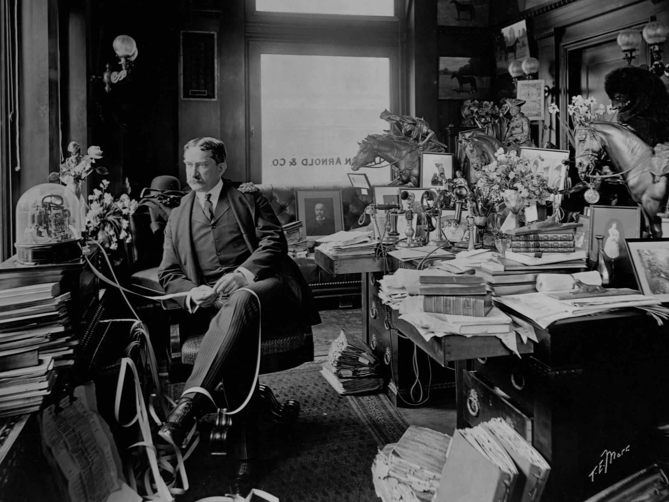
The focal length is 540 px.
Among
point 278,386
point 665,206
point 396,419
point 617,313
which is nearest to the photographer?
point 617,313

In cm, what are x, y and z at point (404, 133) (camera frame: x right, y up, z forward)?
(64, 106, 488)

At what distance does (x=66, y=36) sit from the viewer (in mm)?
3712

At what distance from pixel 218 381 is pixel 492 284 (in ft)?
3.95

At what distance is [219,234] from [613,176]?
350 centimetres

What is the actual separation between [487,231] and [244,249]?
1230 mm

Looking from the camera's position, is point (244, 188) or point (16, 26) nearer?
point (16, 26)

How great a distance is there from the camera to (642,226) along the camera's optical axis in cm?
302

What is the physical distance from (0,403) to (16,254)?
0.76 m

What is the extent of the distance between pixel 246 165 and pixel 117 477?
4.97 m

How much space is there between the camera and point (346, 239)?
3089 mm

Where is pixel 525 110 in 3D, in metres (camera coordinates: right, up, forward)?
(2.32, 1.71, 6.49)

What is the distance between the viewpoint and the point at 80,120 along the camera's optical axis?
378 centimetres

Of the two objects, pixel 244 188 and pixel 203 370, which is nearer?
pixel 203 370

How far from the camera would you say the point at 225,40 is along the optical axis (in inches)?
255

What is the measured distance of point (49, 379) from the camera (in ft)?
5.35

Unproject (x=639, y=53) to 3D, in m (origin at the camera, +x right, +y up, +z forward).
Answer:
(3.24, 2.10, 5.68)

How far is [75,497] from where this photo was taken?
178 cm

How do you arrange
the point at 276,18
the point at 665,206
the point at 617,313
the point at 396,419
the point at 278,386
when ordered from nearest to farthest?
1. the point at 617,313
2. the point at 396,419
3. the point at 278,386
4. the point at 665,206
5. the point at 276,18

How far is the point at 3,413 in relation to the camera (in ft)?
5.08

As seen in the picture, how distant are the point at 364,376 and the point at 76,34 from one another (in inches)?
119

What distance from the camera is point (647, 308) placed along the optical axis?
174cm
